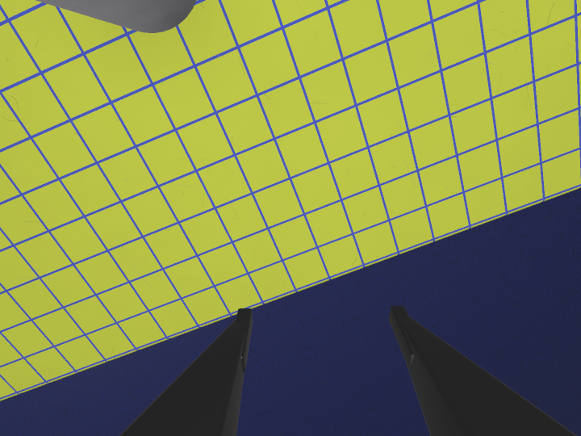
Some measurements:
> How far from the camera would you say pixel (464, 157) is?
About 18.7 cm
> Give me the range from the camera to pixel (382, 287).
About 122.5 cm
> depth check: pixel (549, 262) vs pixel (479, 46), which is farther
Pixel (549, 262)
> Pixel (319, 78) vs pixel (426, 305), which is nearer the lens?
Pixel (319, 78)
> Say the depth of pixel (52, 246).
About 19.1 cm
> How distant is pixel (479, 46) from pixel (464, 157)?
About 6.2 cm
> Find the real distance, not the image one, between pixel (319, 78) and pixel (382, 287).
About 117.8 cm
